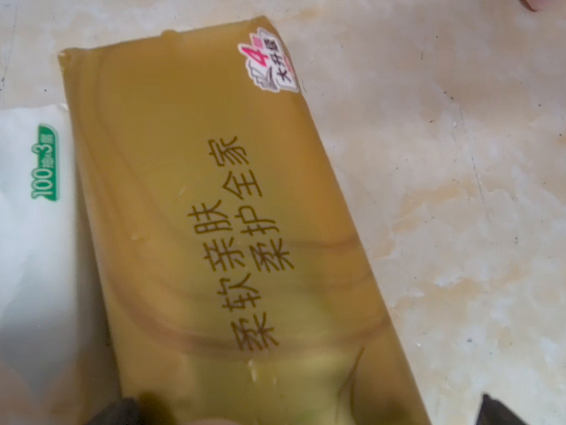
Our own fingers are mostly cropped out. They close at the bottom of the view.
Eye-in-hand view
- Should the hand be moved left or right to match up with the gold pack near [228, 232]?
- Left
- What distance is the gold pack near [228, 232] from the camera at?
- 0.101 meters
